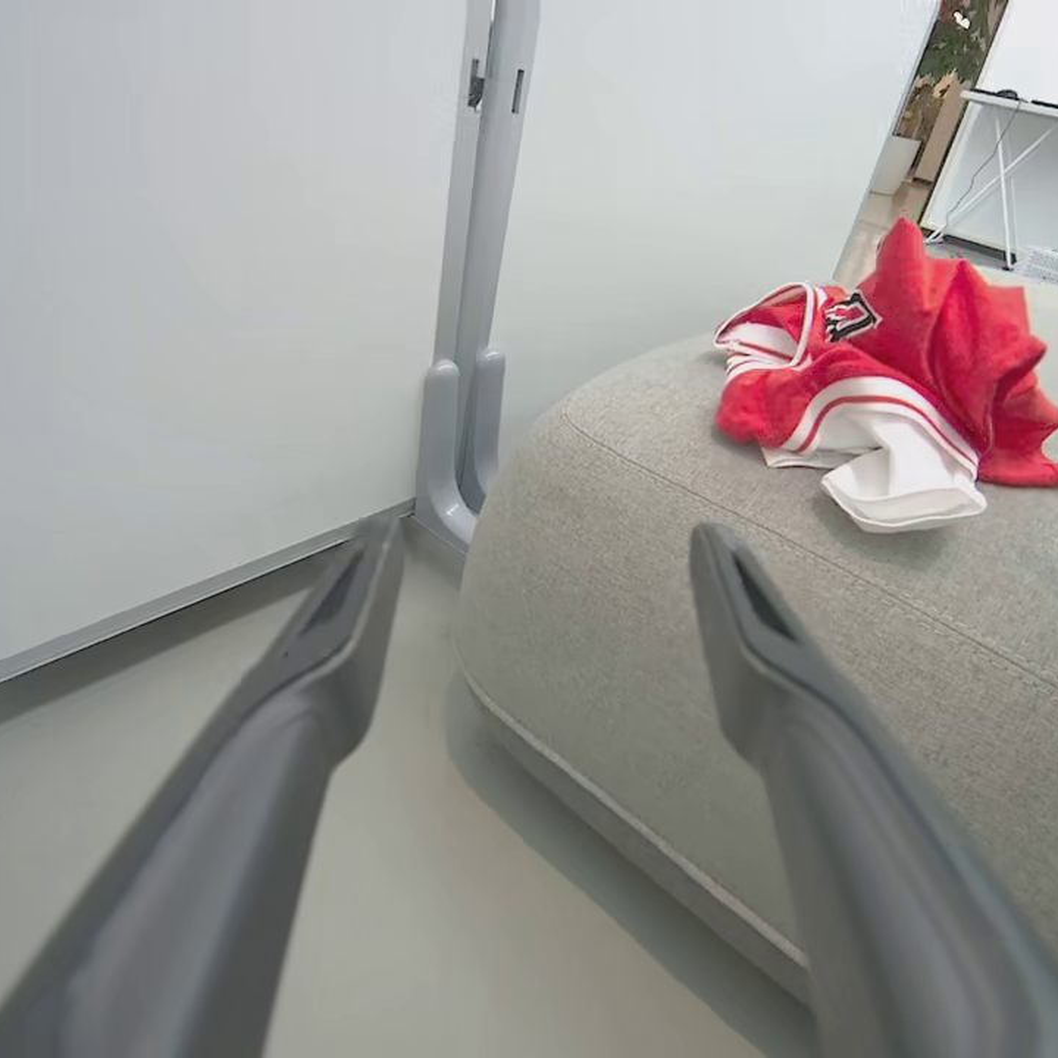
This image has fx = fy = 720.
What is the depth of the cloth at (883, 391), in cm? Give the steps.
Real size ≈ 12.7 cm
Endpoints: (850, 291), (927, 526)
Size in pixels = √((927 - 850)² + (526 - 291)²) = 247 px
Distance = focal length × real size / size in pixels = 720 × 12.7 / 247 = 37.0 cm
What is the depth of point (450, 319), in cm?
70.3
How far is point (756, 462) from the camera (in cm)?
40.1
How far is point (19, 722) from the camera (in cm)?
56.0
